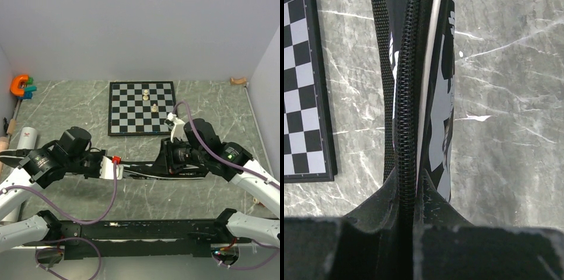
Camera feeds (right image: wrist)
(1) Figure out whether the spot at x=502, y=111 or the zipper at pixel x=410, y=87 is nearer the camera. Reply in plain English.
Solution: Between the zipper at pixel x=410, y=87 and the spot at x=502, y=111, the one more in the foreground is the zipper at pixel x=410, y=87.
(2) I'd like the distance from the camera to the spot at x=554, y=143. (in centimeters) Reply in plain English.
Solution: The z-distance from the camera to the spot at x=554, y=143 is 30.3 centimeters.
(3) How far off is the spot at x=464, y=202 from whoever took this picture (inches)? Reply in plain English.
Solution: The depth of the spot at x=464, y=202 is 13.8 inches.
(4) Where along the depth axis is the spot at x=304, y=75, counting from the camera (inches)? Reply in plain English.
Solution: The depth of the spot at x=304, y=75 is 16.6 inches.
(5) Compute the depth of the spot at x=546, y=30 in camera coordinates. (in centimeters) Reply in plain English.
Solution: The spot at x=546, y=30 lies at roughly 29.7 centimeters from the camera.
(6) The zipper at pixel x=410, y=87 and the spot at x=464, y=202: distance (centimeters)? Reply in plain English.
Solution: Measured point to point, the zipper at pixel x=410, y=87 and the spot at x=464, y=202 are 28.4 centimeters apart.
